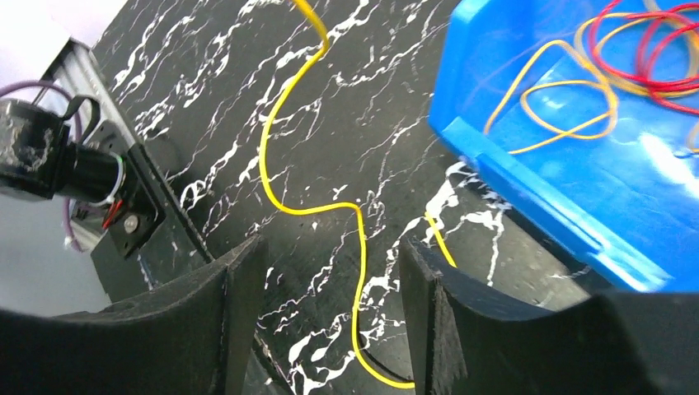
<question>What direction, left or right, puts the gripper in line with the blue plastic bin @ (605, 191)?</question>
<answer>right</answer>
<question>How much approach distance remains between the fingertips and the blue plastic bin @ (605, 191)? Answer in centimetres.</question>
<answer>5.7 centimetres</answer>
